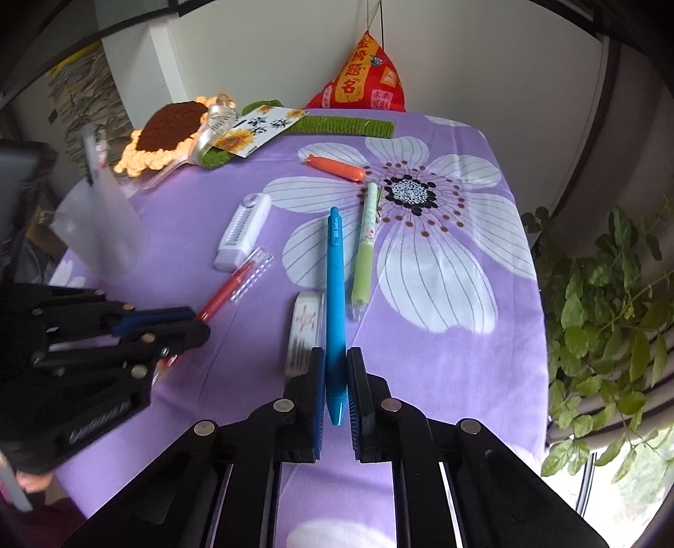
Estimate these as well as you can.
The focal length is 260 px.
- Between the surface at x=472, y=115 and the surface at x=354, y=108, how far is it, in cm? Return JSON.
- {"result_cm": 29.8}
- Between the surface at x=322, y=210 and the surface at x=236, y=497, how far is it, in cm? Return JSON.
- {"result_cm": 19.9}
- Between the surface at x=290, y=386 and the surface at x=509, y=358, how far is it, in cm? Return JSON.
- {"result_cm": 12.7}
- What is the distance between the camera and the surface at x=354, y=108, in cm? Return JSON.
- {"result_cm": 36.5}
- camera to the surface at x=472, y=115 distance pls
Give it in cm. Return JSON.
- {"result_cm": 43.2}
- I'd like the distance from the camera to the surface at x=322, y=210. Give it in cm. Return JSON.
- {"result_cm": 20.6}
